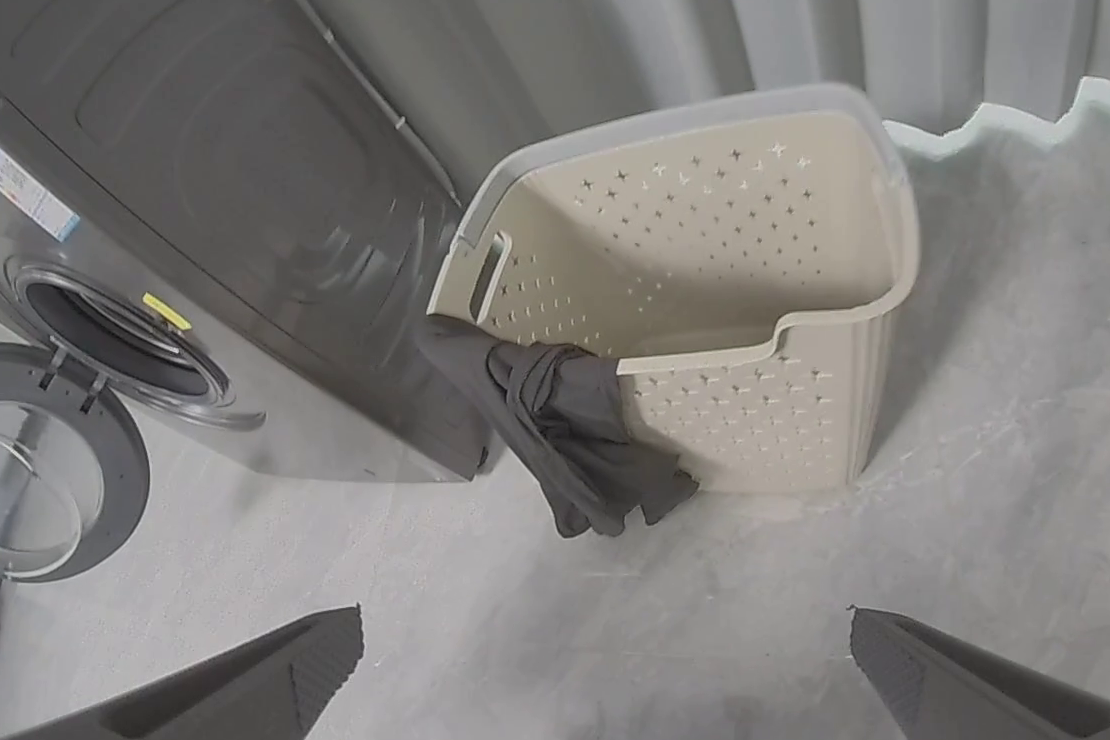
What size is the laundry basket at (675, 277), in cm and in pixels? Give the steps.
Actual size ~ 32.3 cm
Edge pixels: (634, 433), (724, 99)
Size in the image = sqrt((724 - 634)**2 + (433 - 99)**2) = 346 px
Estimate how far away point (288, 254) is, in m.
0.507
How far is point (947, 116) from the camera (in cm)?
70.8
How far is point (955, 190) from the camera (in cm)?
69.5
